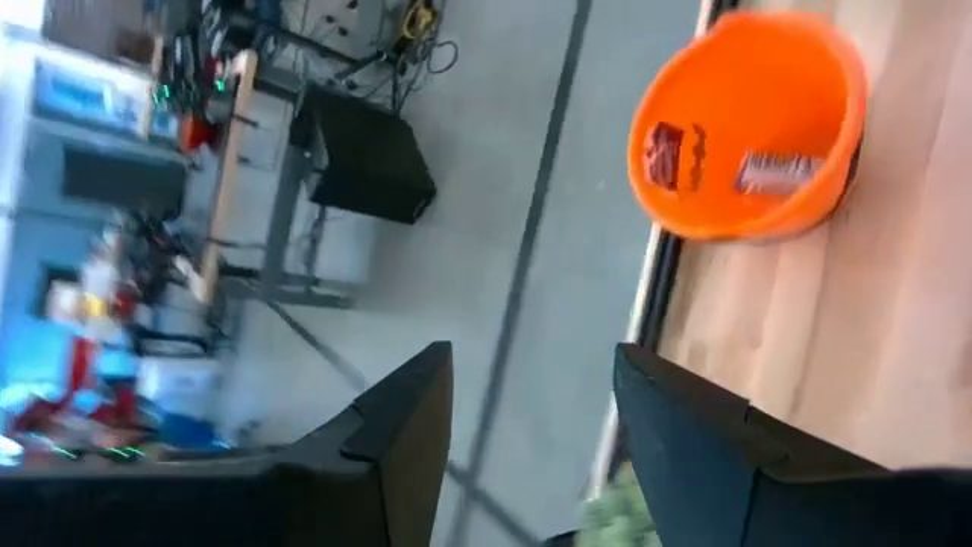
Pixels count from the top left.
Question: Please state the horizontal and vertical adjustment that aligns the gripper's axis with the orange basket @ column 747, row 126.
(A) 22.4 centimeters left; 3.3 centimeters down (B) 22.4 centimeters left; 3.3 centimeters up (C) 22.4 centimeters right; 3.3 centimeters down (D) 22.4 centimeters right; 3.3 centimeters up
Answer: (D) 22.4 centimeters right; 3.3 centimeters up

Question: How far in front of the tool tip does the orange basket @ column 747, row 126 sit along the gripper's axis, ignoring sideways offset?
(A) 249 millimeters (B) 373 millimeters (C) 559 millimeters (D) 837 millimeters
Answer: (B) 373 millimeters

